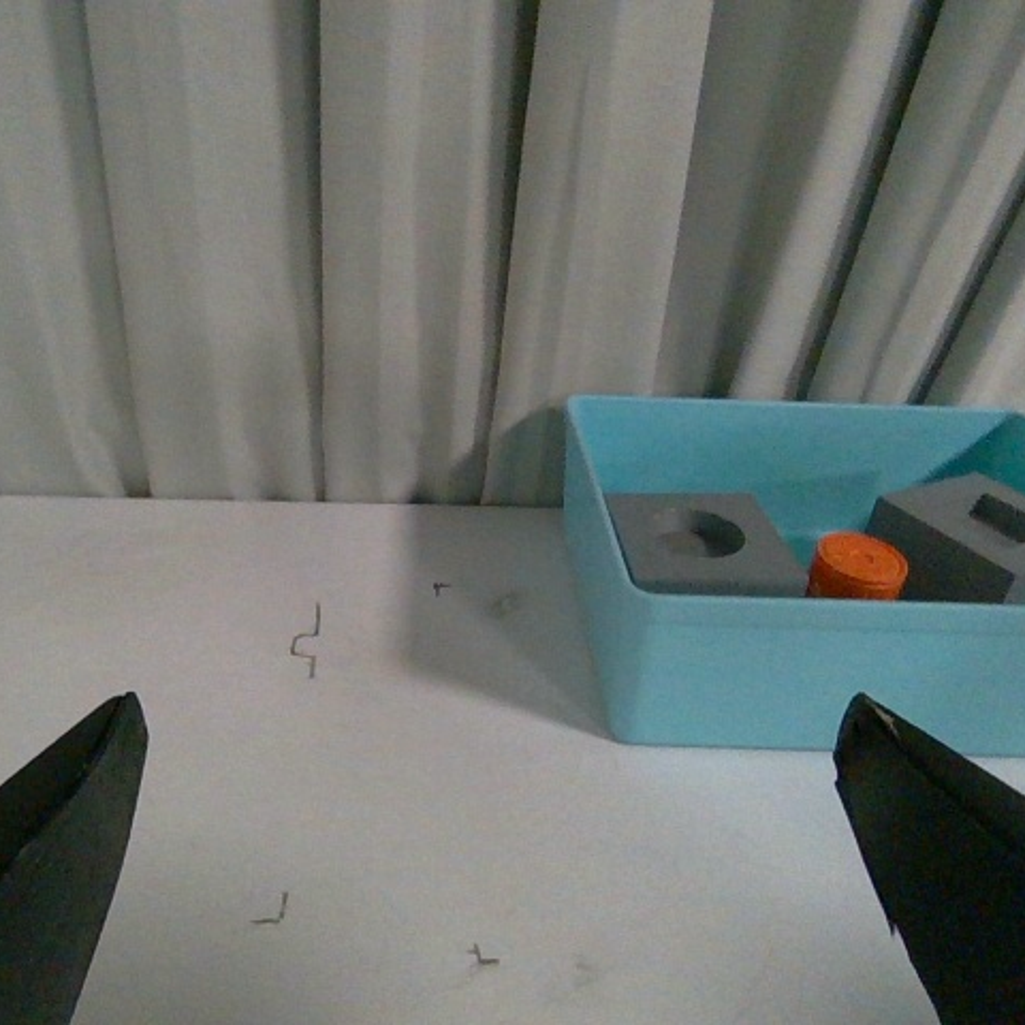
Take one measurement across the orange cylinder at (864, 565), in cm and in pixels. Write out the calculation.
True size ≈ 4.7 cm
Opposite edges: (812, 565), (906, 565)
Apparent size = 906 - 812 = 94 px
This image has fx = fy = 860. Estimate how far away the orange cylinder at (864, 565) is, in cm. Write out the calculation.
Depth = focal length × true size / apparent size = 860 × 4.7 / 94 = 43.0 cm
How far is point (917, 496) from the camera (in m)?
0.516
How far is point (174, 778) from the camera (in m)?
0.426
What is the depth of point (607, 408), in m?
0.585
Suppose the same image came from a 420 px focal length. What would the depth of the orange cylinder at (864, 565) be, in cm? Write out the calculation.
Depth = focal length × true size / apparent size = 420 × 4.7 / 94 = 21.0 cm
